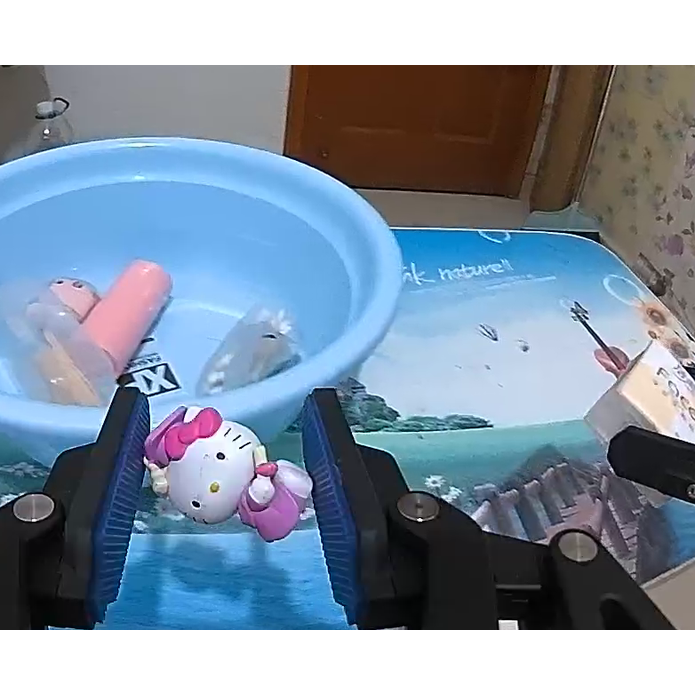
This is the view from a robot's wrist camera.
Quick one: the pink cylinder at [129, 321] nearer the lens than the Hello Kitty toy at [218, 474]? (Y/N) N.
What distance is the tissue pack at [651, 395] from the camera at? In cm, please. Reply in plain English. The distance from the camera to the tissue pack at [651, 395] is 18.1 cm.
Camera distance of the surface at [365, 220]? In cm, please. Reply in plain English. Seen from the camera, the surface at [365, 220] lies at a depth of 28.7 cm.
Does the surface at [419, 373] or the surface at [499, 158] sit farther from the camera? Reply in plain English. Comparing the surface at [499, 158] and the surface at [419, 373], the more distant object is the surface at [499, 158].
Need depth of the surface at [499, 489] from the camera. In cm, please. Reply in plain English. The surface at [499, 489] appears at a camera distance of 28.6 cm.
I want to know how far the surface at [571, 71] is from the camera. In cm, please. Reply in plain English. Seen from the camera, the surface at [571, 71] lies at a depth of 152.8 cm.
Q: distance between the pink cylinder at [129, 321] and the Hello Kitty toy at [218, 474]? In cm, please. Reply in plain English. A string stretched from the pink cylinder at [129, 321] to the Hello Kitty toy at [218, 474] would measure 21.7 cm.
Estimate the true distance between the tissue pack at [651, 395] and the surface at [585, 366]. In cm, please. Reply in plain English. The surface at [585, 366] lies at a distance from the tissue pack at [651, 395] of about 21.0 cm.
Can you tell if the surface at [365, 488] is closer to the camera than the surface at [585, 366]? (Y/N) Y.
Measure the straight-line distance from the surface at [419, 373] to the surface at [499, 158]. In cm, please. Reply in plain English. The actual distance between the surface at [419, 373] and the surface at [499, 158] is close to 169.2 cm.
